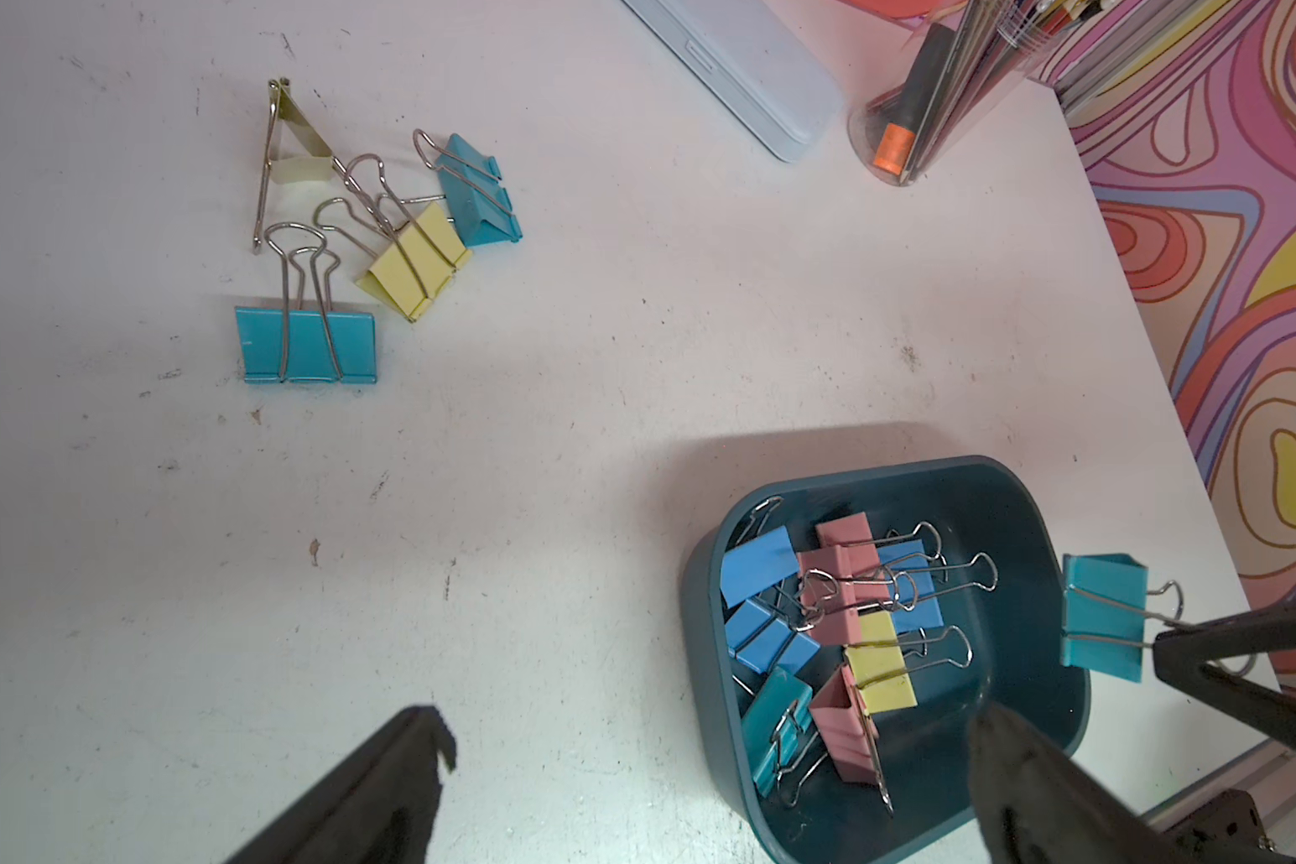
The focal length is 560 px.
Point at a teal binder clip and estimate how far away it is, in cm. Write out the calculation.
Location: (472, 178)
Edge pixels: (444, 196), (498, 169)
Apparent size = √((498 − 444)² + (196 − 169)²) = 60 px
Real size ≈ 3.4 cm
Distance = focal length × real size / apparent size = 560 × 3.4 / 60 = 31.7 cm
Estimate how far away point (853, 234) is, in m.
0.461
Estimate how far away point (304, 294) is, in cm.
27.4
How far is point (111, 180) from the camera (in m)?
0.253
